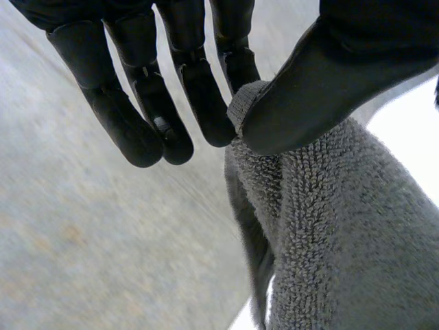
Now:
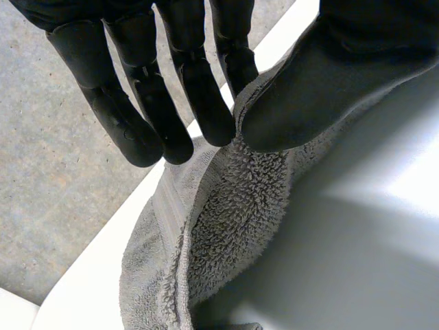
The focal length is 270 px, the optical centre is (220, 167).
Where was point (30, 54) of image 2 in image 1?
[125, 204]
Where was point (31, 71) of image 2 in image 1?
[125, 219]
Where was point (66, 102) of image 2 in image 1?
[153, 248]
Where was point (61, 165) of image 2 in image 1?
[142, 319]
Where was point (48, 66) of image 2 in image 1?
[139, 213]
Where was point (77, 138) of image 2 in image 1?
[161, 287]
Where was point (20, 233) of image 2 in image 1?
out of view
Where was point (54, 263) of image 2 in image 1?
out of view
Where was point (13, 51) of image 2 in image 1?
[111, 203]
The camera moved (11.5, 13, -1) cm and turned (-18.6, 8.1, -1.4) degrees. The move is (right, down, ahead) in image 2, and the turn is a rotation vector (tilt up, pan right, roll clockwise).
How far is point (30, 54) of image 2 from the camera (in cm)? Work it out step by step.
Match in image 1: (125, 204)
Lens distortion: small
Without the rotation = (125, 204) rotated by (18.6, -8.1, 1.4) degrees = (78, 112)
Shift in y = 112 - 54 = 58 px
Pixels from centre = 112 - 167 = -55 px
Depth = (focal length * move down - pixels from centre * move ahead) / shift = (270 * 13 - (-55) * (-1)) / 58 = (3510 - 55) / 58 = 3455 / 58 = 59.6 cm
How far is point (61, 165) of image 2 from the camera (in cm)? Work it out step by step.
Match in image 1: (142, 319)
Lens distortion: small
Without the rotation = (142, 319) rotated by (18.6, -8.1, 1.4) degrees = (108, 221)
Shift in y = 221 - 165 = 56 px
Pixels from centre = 221 - 167 = 54 px
Depth = (focal length * move down - pixels from centre * move ahead) / shift = (270 * 13 - 54 * (-1)) / 56 = (3510 - (-54)) / 56 = 3564 / 56 = 63.6 cm
